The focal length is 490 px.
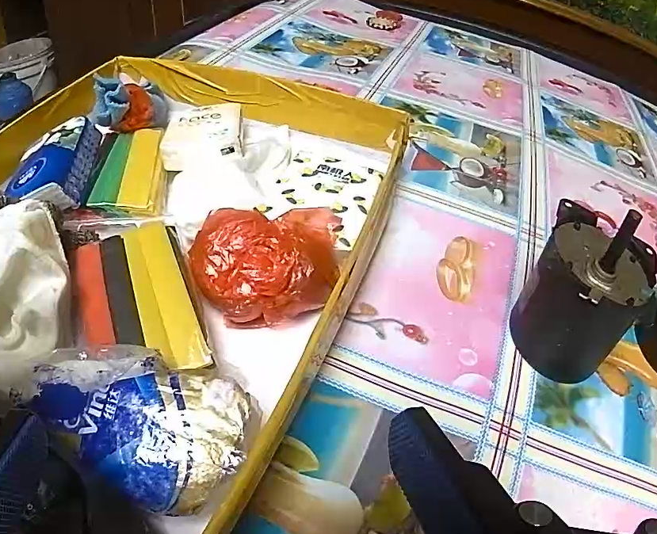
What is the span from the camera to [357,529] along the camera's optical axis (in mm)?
162

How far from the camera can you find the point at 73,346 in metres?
0.169

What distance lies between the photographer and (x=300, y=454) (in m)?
0.181

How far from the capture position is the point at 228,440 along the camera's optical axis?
14.8 cm

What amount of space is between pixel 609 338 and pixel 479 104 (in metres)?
0.305

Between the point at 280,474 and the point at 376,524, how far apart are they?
42mm

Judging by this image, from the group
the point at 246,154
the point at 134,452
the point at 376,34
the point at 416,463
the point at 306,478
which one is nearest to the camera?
the point at 416,463

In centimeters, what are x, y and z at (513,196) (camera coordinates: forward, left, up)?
(33.2, -13.4, 5.0)

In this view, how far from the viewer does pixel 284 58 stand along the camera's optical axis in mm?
460

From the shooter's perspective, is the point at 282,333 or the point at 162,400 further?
the point at 282,333

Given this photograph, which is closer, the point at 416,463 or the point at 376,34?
the point at 416,463

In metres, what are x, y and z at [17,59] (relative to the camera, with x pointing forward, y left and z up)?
(1.434, 1.114, 0.804)

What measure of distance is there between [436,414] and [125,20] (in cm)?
155.9

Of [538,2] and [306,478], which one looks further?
[538,2]

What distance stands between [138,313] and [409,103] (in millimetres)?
324

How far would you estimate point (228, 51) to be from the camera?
1.468ft

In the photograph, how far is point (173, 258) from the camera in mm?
205

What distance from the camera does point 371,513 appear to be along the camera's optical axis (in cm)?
16.8

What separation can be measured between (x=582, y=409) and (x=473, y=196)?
162mm

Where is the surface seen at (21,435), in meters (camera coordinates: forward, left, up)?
(0.081, 0.061, -0.035)

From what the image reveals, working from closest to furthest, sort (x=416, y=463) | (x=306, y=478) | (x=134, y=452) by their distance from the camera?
(x=416, y=463) < (x=134, y=452) < (x=306, y=478)

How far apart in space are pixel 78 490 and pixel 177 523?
42mm

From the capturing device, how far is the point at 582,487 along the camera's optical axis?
183mm
